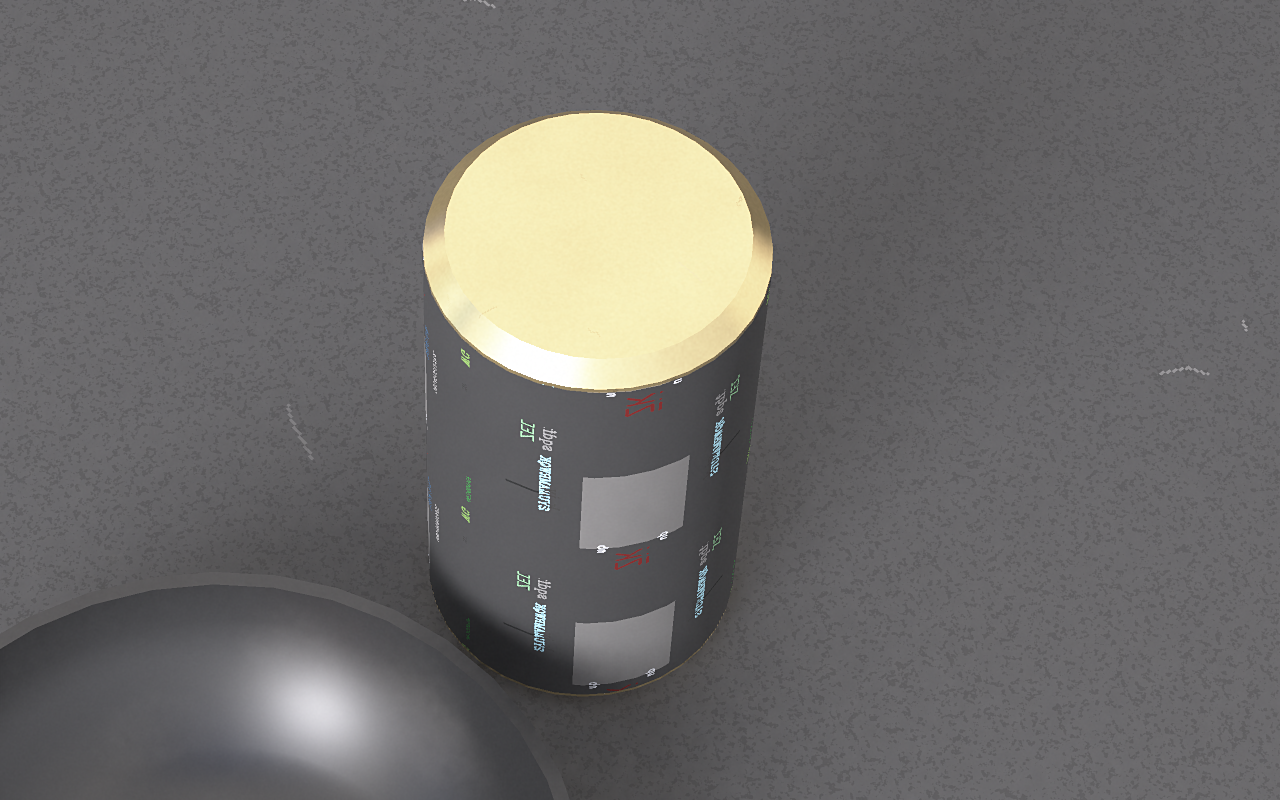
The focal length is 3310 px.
How far is the spot at pixel [642, 105] from me, looking through this camera? (in cm) Number only. -> 79.5
Can you measure the can at [590, 396] to the spot at pixel [373, 725]? (in cm) Number only. -> 10.8
I wonder if the can at [590, 396] is further away from the camera than the spot at pixel [926, 312]. -> nope
What's the spatial distance between the spot at pixel [616, 153] and the spot at pixel [642, 105]? (in cm) Number only. -> 16.7
The spot at pixel [88, 783] — depth? (in cm) Number only. -> 67.6
